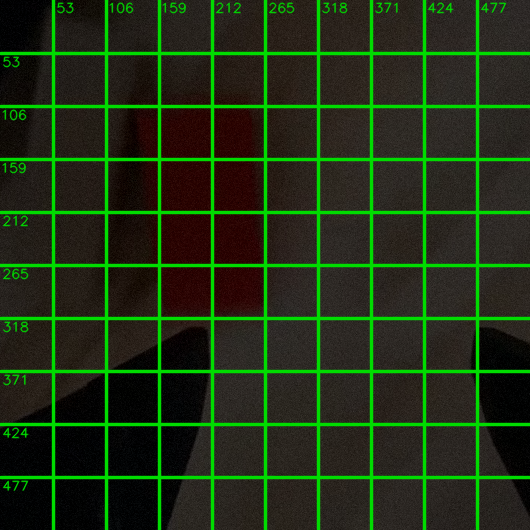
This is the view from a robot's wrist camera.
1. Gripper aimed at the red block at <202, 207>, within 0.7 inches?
No.
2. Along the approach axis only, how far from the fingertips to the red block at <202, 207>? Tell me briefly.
Roughly 1.3 inches ahead of the tips.
